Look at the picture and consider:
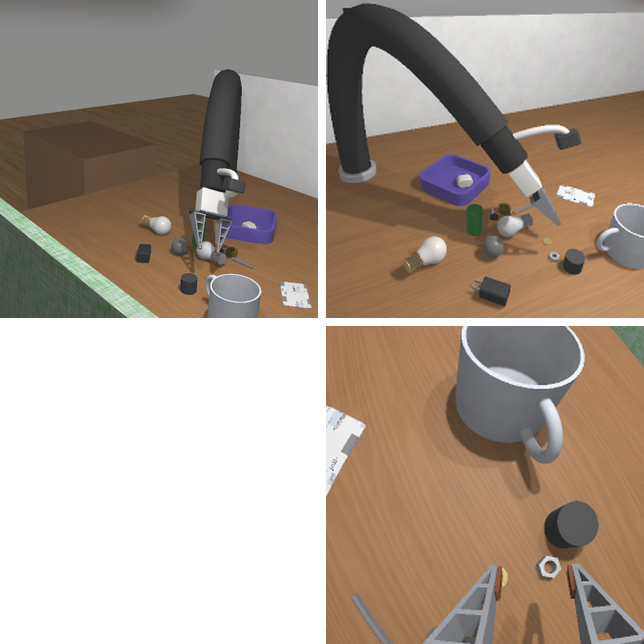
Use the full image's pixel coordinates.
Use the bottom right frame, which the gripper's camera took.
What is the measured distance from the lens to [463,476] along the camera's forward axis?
0.21m

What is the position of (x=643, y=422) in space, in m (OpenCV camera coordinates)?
(0.180, -0.072, 0.256)

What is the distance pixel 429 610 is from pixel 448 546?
0.169ft

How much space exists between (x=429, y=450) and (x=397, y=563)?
9.4 cm

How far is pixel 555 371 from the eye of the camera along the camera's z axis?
0.21 meters

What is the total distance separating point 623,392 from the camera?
264 mm

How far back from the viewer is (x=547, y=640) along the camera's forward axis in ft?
0.59

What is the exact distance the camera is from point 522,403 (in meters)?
0.17

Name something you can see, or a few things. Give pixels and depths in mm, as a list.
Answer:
- cap (571, 525): 180 mm
- nut (553, 570): 193 mm
- mug (519, 358): 233 mm

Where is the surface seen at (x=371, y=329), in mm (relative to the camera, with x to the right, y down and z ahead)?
(-137, -170, 244)

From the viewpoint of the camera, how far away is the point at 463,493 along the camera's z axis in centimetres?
20.8

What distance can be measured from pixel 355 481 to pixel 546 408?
0.518ft

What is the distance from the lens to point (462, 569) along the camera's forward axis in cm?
19.1

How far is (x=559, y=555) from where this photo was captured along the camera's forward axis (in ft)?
0.66
